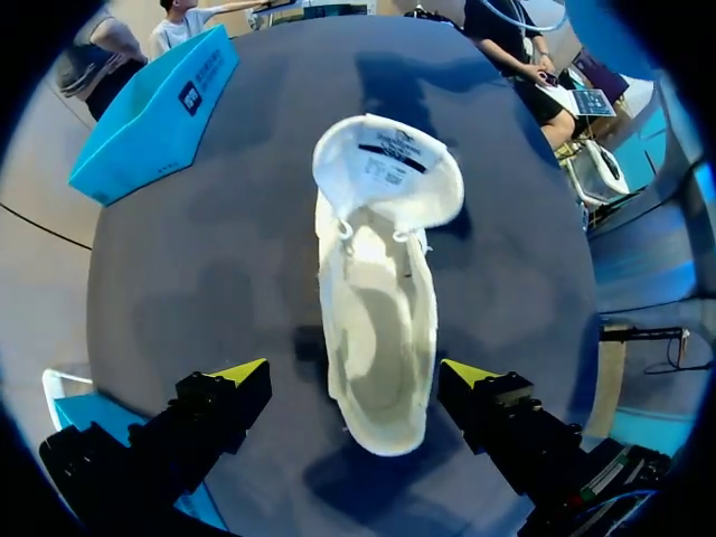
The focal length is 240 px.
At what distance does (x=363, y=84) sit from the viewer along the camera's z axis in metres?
0.311

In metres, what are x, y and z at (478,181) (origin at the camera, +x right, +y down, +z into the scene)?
(0.162, -0.122, 0.268)

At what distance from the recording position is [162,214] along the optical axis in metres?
0.269

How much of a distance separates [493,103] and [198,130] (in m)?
0.538

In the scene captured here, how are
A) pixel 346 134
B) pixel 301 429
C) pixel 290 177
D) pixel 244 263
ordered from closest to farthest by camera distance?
pixel 346 134 → pixel 301 429 → pixel 244 263 → pixel 290 177

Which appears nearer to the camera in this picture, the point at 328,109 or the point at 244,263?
the point at 244,263

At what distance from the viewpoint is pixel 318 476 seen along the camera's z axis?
20.0 cm

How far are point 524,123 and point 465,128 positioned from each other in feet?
0.530

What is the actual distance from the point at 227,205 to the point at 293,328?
0.181 meters

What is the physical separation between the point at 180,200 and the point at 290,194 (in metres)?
0.185

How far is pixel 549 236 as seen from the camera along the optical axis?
25.2 cm

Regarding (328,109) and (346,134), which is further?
(328,109)

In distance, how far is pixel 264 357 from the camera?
9.08 inches

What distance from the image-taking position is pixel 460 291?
0.241 meters

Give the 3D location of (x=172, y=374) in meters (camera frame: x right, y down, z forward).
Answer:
(-0.244, 0.134, 0.224)

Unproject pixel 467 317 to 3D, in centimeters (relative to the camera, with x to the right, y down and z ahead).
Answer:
(12.1, 4.7, 23.5)

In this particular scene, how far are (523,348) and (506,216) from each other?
0.554 feet

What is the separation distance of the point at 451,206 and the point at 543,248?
0.258m

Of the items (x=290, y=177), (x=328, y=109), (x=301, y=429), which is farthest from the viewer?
(x=328, y=109)

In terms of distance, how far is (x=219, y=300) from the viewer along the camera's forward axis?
243mm

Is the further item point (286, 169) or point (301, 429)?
point (286, 169)

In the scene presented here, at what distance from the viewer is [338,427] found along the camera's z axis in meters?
0.215

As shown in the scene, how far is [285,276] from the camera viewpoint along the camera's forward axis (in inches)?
9.74
